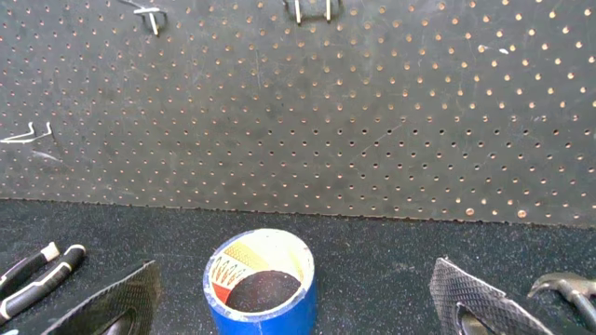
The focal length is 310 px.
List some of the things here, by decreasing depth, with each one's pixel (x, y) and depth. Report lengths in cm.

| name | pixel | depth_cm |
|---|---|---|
| black pegboard | [459, 110] | 30.2 |
| blue tape roll | [246, 253] | 26.8 |
| metal claw hammer | [577, 290] | 23.9 |

